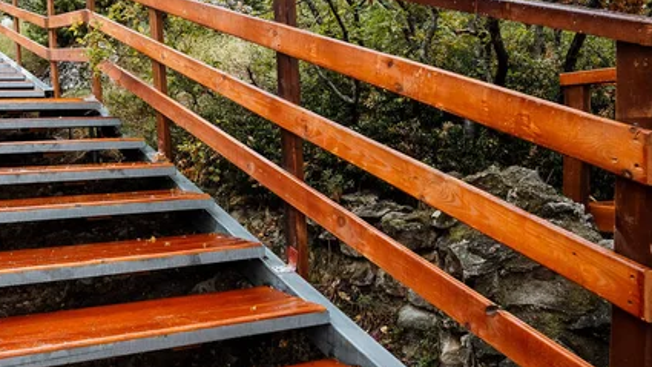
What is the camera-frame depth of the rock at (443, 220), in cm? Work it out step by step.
Edge pixels: (430, 214), (452, 227)
Physical size parallel to the image plane ≈ 13.3 cm
Size in pixels = √((452 − 430)² + (227 − 214)²) = 26 px
Focal length ≈ 710 px
Distance from the camera = focal length × physical size ÷ size in pixels = 710 × 13.3 ÷ 26 = 363.2 cm
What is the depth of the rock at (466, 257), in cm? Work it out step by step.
Edge pixels: (444, 261), (495, 261)
Physical size parallel to the image plane ≈ 23.6 cm
Size in pixels = 495 − 444 = 51 px
Distance from the camera = focal length × physical size ÷ size in pixels = 710 × 23.6 ÷ 51 = 328.5 cm
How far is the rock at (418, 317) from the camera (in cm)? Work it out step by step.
Edge pixels: (398, 311), (438, 324)
Physical size parallel to the image plane ≈ 21.5 cm
Size in pixels = √((438 − 398)² + (324 − 311)²) = 42 px
Distance from the camera = focal length × physical size ÷ size in pixels = 710 × 21.5 ÷ 42 = 363.5 cm
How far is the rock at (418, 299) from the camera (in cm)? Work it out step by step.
Edge pixels: (405, 290), (435, 311)
Physical size parallel to the image plane ≈ 18.6 cm
Size in pixels = √((435 − 405)² + (311 − 290)²) = 37 px
Distance from the camera = focal length × physical size ÷ size in pixels = 710 × 18.6 ÷ 37 = 356.9 cm
